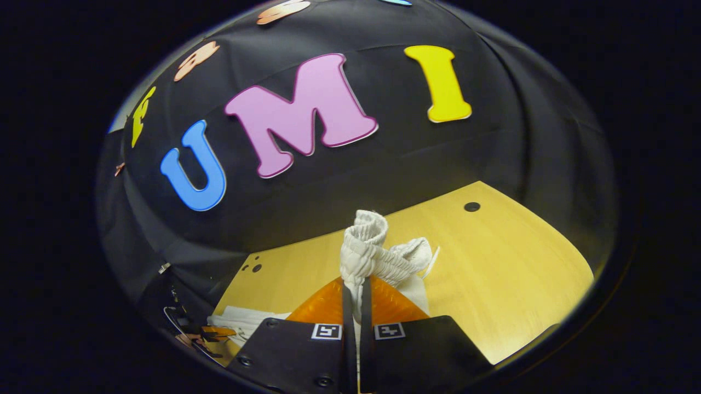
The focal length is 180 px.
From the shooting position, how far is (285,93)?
0.35 metres

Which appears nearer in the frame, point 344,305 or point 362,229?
point 344,305

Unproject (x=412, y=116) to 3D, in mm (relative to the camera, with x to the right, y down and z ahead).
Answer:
(173, -275, 428)

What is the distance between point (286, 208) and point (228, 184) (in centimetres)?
21.6

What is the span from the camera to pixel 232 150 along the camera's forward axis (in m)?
0.40

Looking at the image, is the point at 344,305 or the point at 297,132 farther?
the point at 297,132

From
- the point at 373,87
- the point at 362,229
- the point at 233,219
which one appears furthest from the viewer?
the point at 233,219

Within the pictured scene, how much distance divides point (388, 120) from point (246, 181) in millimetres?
462

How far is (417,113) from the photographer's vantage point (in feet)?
1.39

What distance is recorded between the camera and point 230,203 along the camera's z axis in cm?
49.4

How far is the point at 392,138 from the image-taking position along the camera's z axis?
45.4 centimetres

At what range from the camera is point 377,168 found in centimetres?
49.5

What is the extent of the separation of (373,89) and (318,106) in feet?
0.51

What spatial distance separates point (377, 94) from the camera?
1.258 ft

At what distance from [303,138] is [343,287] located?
0.41 meters

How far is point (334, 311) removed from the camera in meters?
0.08

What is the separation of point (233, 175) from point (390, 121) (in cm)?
49.6

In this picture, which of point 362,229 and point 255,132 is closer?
point 362,229

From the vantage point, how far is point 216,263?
0.57 meters

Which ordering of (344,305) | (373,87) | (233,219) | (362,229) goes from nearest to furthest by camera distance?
1. (344,305)
2. (362,229)
3. (373,87)
4. (233,219)

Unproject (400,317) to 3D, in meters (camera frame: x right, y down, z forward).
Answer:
(0.027, 0.073, 0.075)

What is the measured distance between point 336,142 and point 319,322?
0.44 m

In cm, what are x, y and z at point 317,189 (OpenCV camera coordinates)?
(-10.1, -4.0, 50.8)
